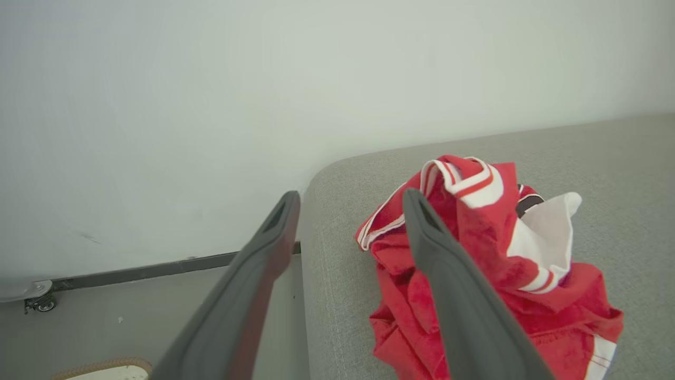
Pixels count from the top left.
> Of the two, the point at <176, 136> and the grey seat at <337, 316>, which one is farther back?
The point at <176, 136>
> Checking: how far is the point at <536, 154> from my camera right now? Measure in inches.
15.7 in
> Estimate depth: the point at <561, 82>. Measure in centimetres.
48.5 cm
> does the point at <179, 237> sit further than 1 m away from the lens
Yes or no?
No
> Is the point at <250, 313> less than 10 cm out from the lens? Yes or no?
Yes
